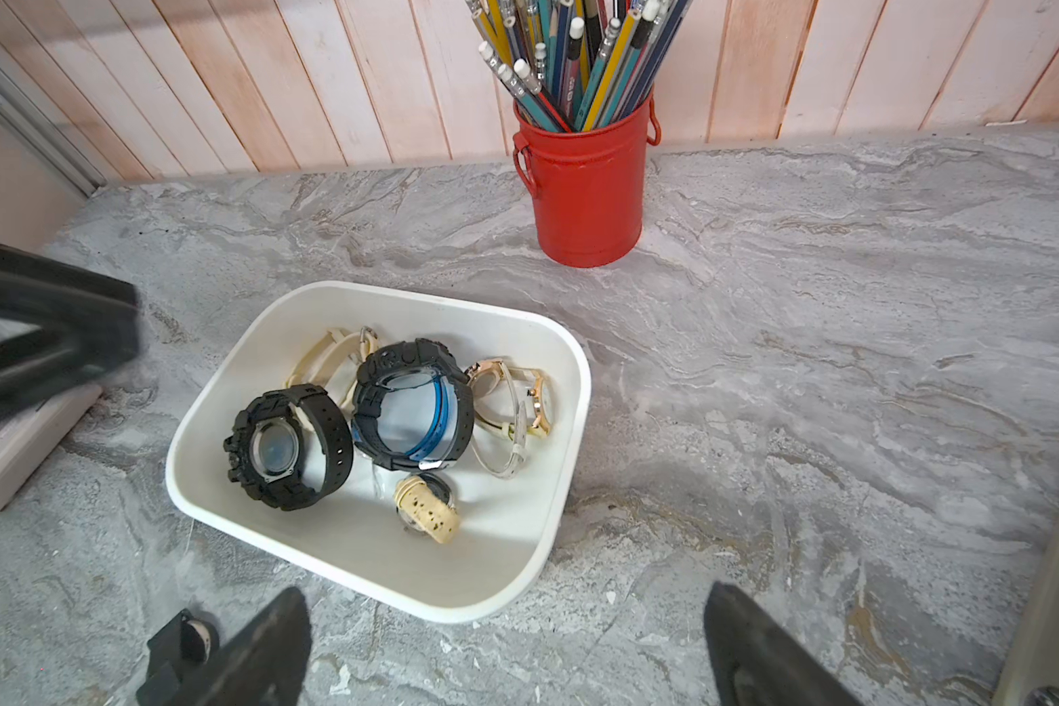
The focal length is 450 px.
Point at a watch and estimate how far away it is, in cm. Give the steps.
Location: (265, 442)
Edges: (229, 463), (349, 434)
Size in the image = √((349 - 229)² + (463 - 434)²) = 123 px
Physical size ≈ 7.8 cm
Depth = focal length · physical size / size in the image = 450 · 7.8 / 123 = 28.5 cm
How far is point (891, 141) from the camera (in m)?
0.403
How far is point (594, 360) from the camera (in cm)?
33.7
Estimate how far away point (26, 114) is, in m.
0.580
